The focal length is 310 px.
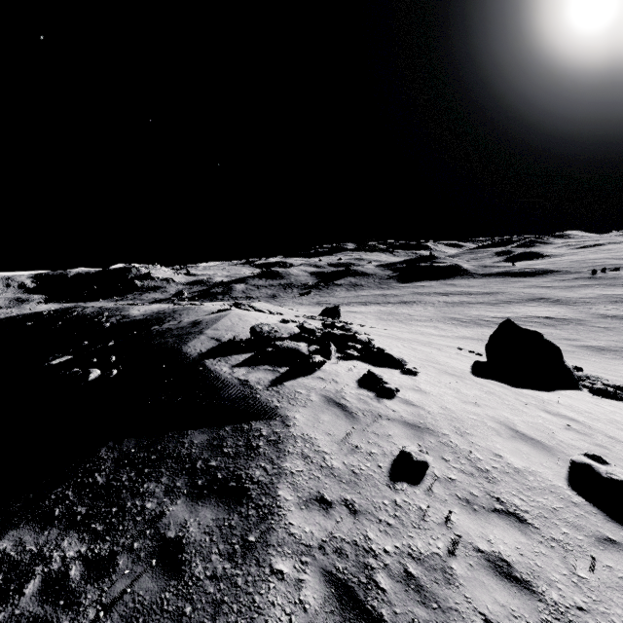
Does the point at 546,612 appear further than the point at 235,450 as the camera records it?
No

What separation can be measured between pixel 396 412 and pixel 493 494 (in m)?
2.48

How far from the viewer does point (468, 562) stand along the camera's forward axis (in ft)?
12.7

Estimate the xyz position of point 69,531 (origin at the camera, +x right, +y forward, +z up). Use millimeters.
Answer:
(-3422, 4406, -3105)

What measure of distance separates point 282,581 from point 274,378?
197 inches

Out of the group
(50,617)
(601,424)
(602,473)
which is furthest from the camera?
(601,424)

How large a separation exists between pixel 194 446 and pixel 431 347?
16.6 metres

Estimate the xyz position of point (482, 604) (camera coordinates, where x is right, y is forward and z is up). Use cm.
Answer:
(188, 343, -322)

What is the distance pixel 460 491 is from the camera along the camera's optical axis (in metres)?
5.04

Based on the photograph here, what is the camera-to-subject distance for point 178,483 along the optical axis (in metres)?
5.08

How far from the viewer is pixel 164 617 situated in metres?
3.24

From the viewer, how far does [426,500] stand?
4734 mm

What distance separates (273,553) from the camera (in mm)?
3717

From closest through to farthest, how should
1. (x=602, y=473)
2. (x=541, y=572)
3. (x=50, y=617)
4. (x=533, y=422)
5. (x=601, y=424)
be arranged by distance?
1. (x=50, y=617)
2. (x=541, y=572)
3. (x=602, y=473)
4. (x=533, y=422)
5. (x=601, y=424)

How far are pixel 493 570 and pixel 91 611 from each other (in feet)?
15.2

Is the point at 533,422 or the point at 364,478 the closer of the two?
the point at 364,478

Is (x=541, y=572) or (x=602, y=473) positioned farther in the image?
(x=602, y=473)

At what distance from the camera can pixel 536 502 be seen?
5039 millimetres

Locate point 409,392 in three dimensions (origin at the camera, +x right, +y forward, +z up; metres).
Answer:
(2.65, 8.44, -2.20)

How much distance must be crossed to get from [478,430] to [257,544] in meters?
5.41

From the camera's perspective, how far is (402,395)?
26.9 ft

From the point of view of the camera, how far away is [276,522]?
4.11m

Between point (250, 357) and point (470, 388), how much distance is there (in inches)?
272
